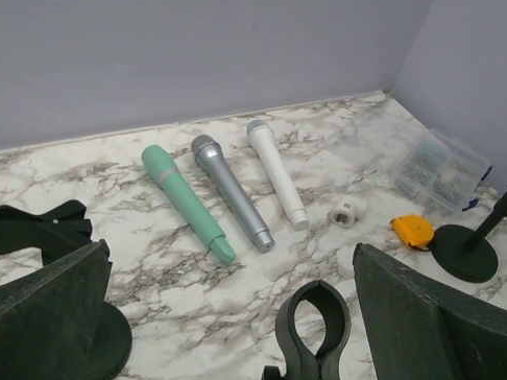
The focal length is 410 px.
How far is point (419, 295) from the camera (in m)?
0.10
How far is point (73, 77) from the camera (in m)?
0.63
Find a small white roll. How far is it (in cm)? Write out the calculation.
Location: (347, 209)
Endpoints: (339, 224), (357, 197)
Apparent size = √((357 − 339)² + (224 − 197)²) = 32 px
True size ≈ 5.3 cm
Distance from the camera = focal length × true size / apparent size = 410 × 5.3 / 32 = 67.9 cm
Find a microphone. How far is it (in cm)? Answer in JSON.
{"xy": [207, 150], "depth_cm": 67.7}
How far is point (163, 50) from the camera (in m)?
0.66
